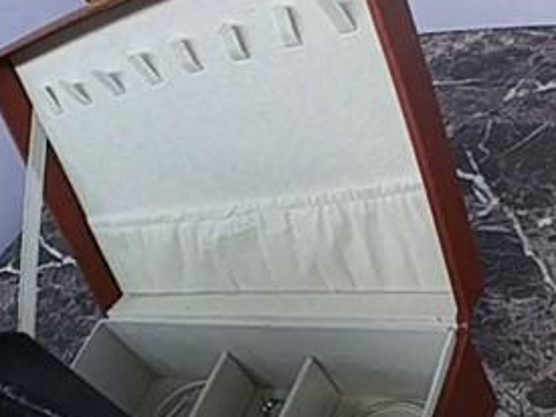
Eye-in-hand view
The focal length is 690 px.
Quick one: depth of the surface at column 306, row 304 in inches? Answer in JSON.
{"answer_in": 13.1}

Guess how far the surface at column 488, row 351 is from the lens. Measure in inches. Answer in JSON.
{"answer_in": 13.2}

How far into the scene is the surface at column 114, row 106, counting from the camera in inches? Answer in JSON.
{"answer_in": 13.5}

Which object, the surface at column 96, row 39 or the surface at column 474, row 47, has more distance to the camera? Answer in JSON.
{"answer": "surface at column 474, row 47"}

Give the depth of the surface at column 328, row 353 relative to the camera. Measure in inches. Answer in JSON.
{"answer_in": 12.9}

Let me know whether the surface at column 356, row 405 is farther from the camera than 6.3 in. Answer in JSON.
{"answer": true}

